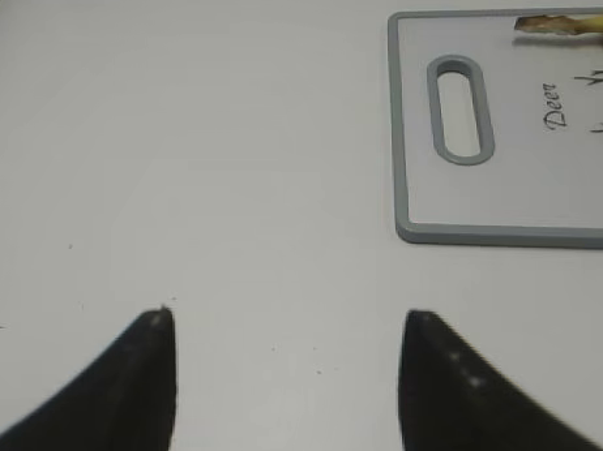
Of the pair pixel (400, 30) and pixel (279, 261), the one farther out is pixel (400, 30).
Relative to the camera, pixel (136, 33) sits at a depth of 546 millimeters.
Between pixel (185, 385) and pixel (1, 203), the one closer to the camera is pixel (185, 385).
